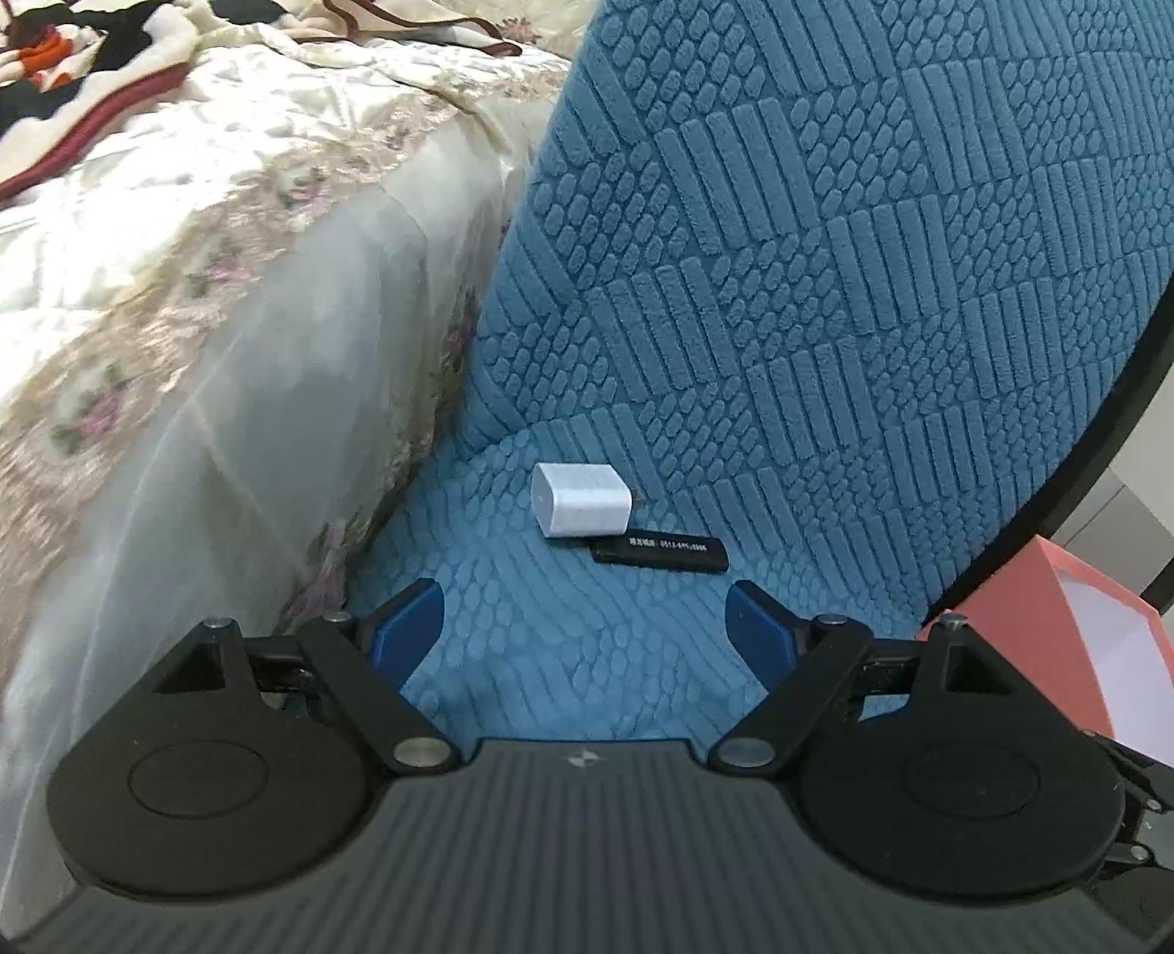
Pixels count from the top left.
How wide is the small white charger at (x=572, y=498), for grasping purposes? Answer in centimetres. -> 5.4 cm
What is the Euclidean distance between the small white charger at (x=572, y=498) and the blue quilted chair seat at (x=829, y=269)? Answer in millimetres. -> 171 mm
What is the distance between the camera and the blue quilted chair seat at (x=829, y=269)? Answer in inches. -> 9.3 in
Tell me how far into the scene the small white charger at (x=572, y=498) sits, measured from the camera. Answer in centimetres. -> 27.0 cm
